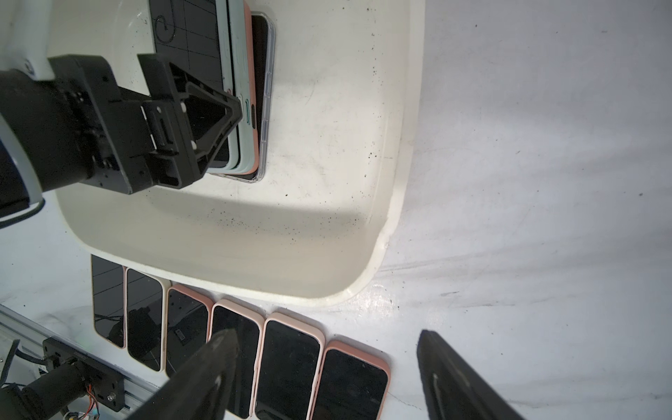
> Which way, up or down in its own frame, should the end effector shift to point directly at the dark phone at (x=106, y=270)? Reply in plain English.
For pointing at the dark phone at (x=106, y=270), the required vertical shift in the gripper's frame is down.
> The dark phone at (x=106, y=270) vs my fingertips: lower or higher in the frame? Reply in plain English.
In the frame, the dark phone at (x=106, y=270) appears higher than the fingertips.
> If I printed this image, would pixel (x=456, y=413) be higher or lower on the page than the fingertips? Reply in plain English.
Pixel (x=456, y=413) is lower in the image.
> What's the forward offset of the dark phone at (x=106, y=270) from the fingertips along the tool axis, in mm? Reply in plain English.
Projected onto the approach axis, the distance from the fingertips to the dark phone at (x=106, y=270) comes to 218 millimeters.
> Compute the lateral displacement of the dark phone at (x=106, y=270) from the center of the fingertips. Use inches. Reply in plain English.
The horizontal offset in the image from the tool tip to the dark phone at (x=106, y=270) is 13.4 inches left.
